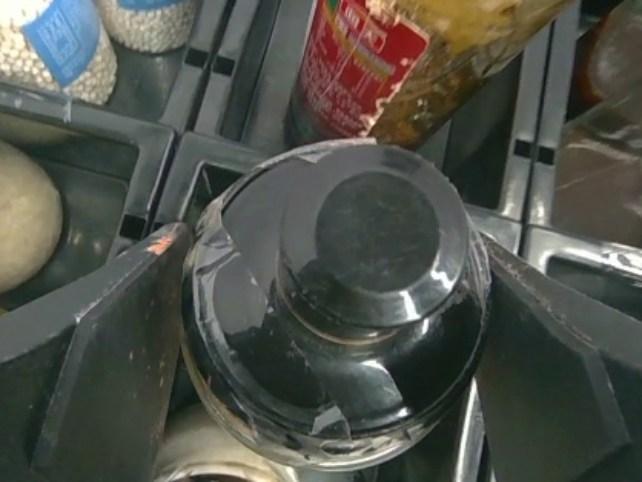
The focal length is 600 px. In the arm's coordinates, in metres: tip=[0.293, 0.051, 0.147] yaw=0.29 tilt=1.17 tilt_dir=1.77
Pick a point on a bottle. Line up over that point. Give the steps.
Bottle: at (335, 297)
Where the gripper would land: (323, 244)
Offset right in the image ≈ -0.009 m
Offset up in the image ≈ -0.017 m
Image right, in the arm's axes = (cos(yaw), sin(yaw)) = (cos(0.29), sin(0.29)) = (0.958, 0.286)
Image up, in the arm's axes = (-sin(yaw), cos(yaw)) = (-0.286, 0.958)
Move = offset right * image right + offset up * image up = -0.009 * (0.958, 0.286) + (-0.017) * (-0.286, 0.958) = (-0.004, -0.019) m
Goal = tip + move = (0.293, 0.051) + (-0.004, -0.019) = (0.289, 0.032) m
Length of the move = sqrt((-0.004)^2 + (-0.019)^2) = 0.019 m
Lined up to begin with (within 0.02 m)? 0.019 < 0.02, so yes
